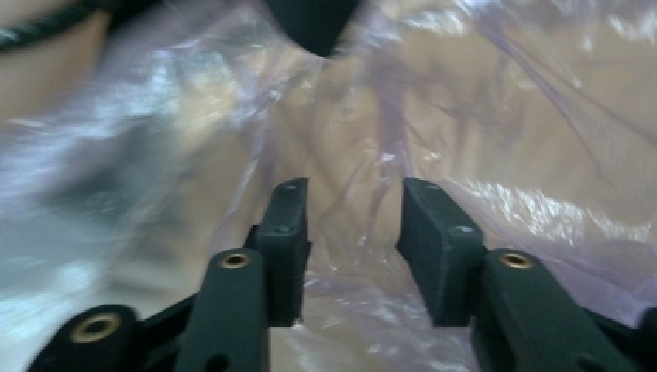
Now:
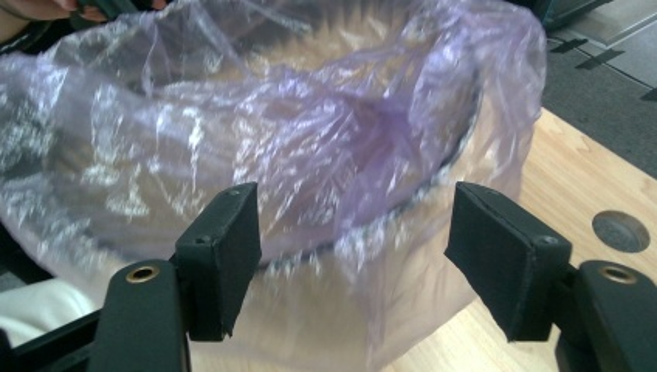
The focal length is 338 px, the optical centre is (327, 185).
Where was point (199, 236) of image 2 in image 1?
on the gripper
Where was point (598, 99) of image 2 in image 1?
out of view
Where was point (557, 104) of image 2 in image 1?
out of view
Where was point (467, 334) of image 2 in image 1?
out of view
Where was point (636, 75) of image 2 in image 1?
out of view
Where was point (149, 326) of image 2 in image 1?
on the gripper
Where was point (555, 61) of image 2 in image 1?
out of view
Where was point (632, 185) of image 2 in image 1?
out of view
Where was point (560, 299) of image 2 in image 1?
on the gripper
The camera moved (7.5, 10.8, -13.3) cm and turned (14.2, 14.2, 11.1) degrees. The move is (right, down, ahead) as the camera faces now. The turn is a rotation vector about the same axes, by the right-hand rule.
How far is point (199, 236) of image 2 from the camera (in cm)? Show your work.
Match in image 1: it moves with the camera, so can't triangulate
Estimated depth ≈ 7.0 cm
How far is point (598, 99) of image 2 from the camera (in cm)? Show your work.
Match in image 1: out of view, so can't triangulate
Estimated depth ≈ 128.8 cm
